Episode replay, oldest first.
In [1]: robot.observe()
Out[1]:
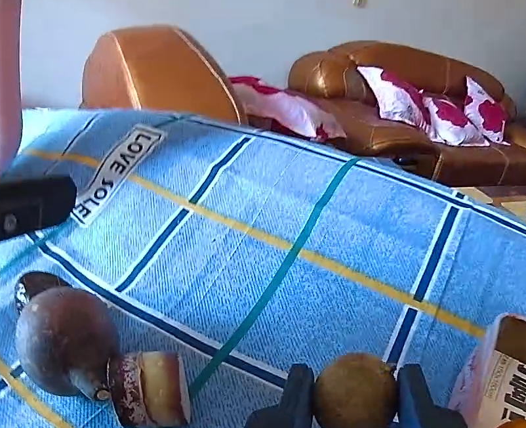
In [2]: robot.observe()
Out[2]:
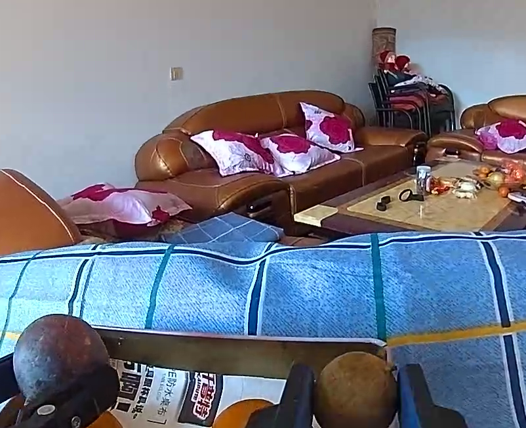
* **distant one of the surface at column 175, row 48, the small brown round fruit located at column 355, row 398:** The surface at column 175, row 48.
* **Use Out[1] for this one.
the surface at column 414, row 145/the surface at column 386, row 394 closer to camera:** The surface at column 386, row 394.
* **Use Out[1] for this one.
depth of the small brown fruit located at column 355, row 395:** 10.1 cm.
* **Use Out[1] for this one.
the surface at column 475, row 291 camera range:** 20.9 cm.
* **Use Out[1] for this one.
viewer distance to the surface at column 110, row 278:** 23.6 cm.
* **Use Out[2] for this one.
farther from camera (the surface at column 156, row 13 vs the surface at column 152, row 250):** The surface at column 156, row 13.
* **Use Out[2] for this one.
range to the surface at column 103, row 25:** 223.4 cm.
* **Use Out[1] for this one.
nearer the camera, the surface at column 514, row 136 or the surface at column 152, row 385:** The surface at column 152, row 385.
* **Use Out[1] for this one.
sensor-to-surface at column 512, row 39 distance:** 301.9 cm.
